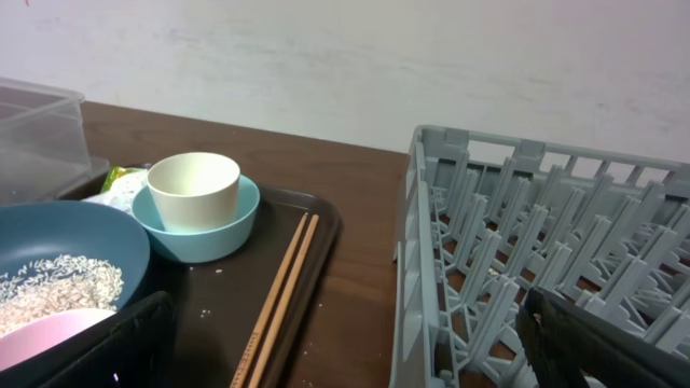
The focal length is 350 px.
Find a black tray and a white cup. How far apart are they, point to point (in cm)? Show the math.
Black tray: pixel (226, 292), depth ≈ 30.5 cm
White cup: pixel (195, 177), depth ≈ 32.9 cm
Offset across the image ≈ 10.9 cm
Depth offset = 32.9 - 30.5 = 2.4 cm
Straight-line distance = √(offset across the image² + depth offset²) = √(10.9² + 2.4²) = 11.2 cm
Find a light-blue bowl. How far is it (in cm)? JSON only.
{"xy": [199, 247], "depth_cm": 30.3}
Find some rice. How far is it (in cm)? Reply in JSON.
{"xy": [70, 283], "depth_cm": 28.7}
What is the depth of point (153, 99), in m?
0.658
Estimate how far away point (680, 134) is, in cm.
52.3
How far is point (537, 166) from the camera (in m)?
0.448
